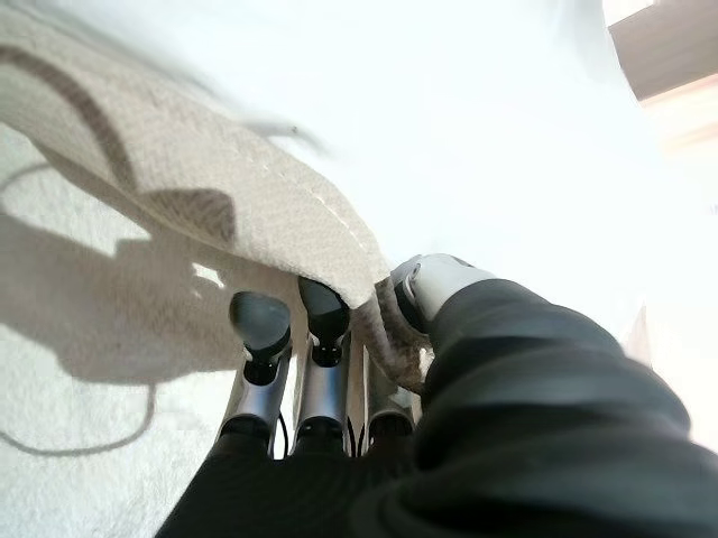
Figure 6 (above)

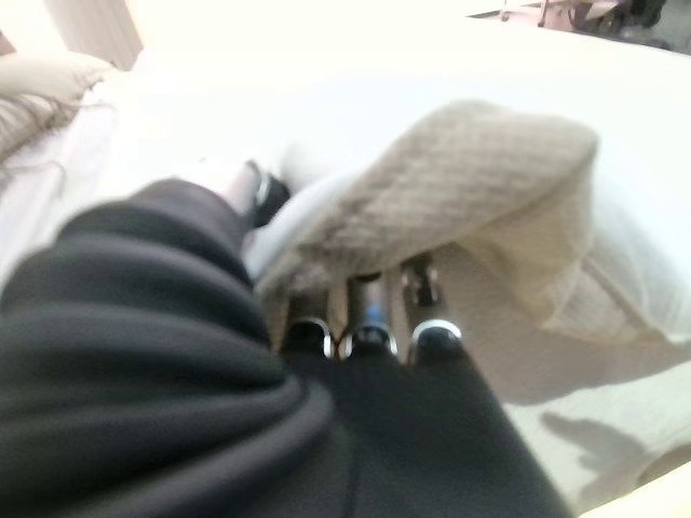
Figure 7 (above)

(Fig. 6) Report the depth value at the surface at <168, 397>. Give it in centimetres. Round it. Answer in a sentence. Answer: Relative to the camera, the surface at <168, 397> sits at a depth of 19 cm.
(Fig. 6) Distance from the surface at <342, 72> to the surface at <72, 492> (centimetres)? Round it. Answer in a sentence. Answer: Measured point to point, the surface at <72, 492> and the surface at <342, 72> are 31 cm apart.
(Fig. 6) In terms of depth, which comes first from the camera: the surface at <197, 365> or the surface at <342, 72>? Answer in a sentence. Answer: For the surface at <197, 365> versus the surface at <342, 72>, closer to the camera is the surface at <197, 365>.
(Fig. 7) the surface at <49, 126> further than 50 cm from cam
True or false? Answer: true
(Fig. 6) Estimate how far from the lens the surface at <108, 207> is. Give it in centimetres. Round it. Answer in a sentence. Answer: The camera sees the surface at <108, 207> at a depth of 19 cm.
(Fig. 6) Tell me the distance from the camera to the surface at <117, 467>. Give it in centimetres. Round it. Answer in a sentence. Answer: The distance from the camera to the surface at <117, 467> is 19 cm.
